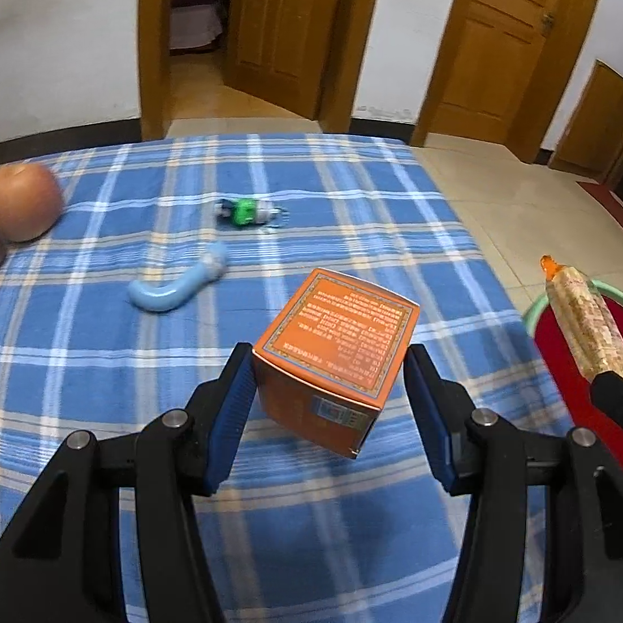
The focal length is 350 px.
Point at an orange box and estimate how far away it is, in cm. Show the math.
Pixel: (327, 361)
Endpoints: (267, 329), (392, 385)
Size in pixels = √((392 − 267)² + (385 − 329)²) = 137 px
Physical size ≈ 4.4 cm
Distance from the camera = focal length × physical size ÷ size in pixels = 350 × 4.4 ÷ 137 = 11.2 cm
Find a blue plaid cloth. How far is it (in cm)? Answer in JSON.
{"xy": [57, 323], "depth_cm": 17.8}
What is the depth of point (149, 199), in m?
0.28
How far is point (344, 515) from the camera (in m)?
0.14
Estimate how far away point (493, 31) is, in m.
1.50
